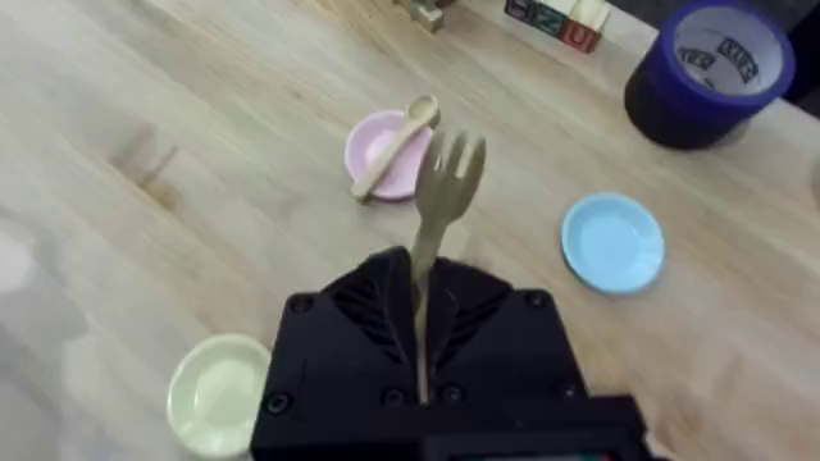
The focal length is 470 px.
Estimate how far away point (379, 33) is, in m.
0.438
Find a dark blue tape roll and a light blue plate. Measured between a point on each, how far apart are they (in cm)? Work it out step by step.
Dark blue tape roll: pixel (709, 71), depth ~ 40.4 cm
Light blue plate: pixel (613, 241), depth ~ 37.3 cm
Gap across the image ~ 17.5 cm
Depth gap = 40.4 - 37.3 = 3.1 cm
Distance = sqrt(gap across the image**2 + depth gap**2) = sqrt(17.5**2 + 3.1**2) = 17.8 cm
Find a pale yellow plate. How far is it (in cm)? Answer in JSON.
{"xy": [221, 392], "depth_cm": 33.3}
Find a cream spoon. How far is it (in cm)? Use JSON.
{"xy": [396, 146], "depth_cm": 38.8}
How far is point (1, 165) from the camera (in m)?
0.392
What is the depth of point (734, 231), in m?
0.381
